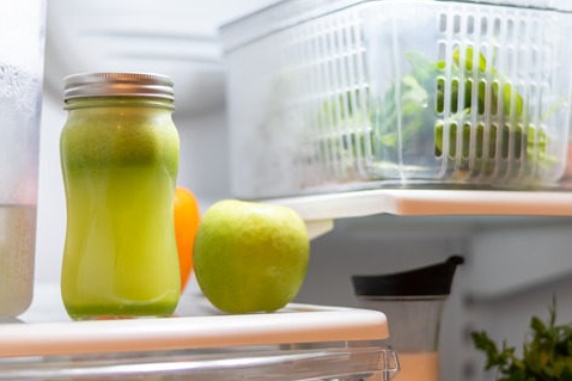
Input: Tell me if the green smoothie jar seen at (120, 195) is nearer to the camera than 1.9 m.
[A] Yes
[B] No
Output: A
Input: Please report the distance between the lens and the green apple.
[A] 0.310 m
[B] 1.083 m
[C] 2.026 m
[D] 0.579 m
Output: B
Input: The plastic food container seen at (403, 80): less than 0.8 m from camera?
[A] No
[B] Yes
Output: A
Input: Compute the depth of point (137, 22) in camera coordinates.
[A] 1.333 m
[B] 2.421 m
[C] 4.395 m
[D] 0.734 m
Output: A
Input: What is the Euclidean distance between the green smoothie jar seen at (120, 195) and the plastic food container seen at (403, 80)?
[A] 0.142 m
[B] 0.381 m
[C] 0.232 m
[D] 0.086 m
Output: C
